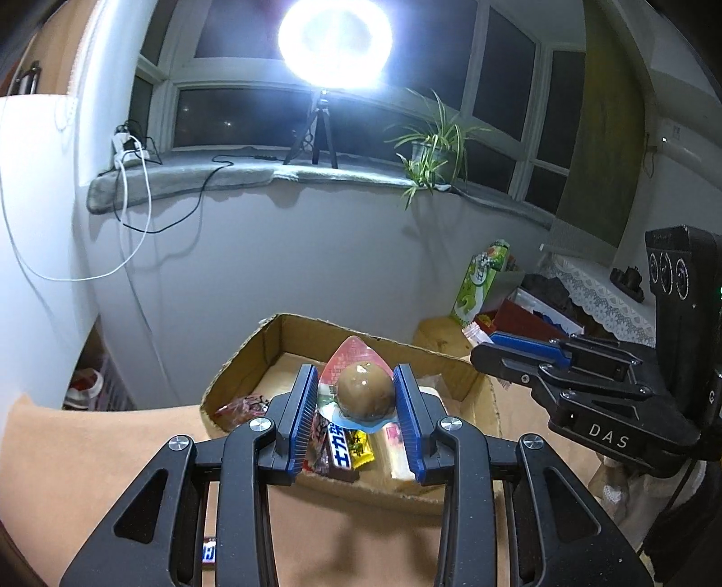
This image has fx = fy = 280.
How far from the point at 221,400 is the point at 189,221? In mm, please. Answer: 430 millimetres
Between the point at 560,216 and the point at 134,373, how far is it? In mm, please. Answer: 1620 millimetres
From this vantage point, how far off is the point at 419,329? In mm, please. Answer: 937 millimetres
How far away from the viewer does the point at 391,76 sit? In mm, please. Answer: 1093 millimetres
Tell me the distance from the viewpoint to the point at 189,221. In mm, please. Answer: 486 millimetres
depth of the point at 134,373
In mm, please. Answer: 591 millimetres
